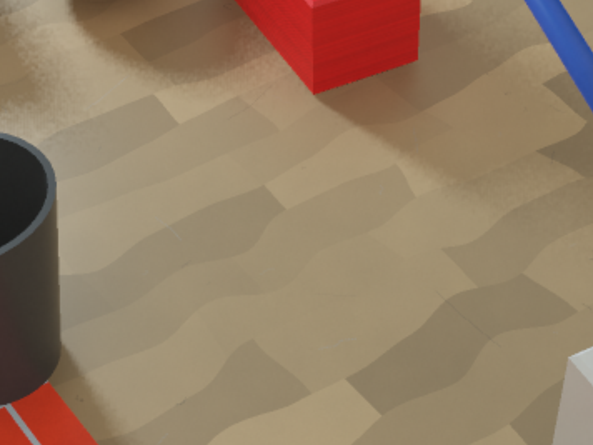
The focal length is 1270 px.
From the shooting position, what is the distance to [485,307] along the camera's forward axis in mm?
530

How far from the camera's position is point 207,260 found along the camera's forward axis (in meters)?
0.553

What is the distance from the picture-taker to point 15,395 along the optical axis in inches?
19.51

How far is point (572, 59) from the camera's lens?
1.242 feet
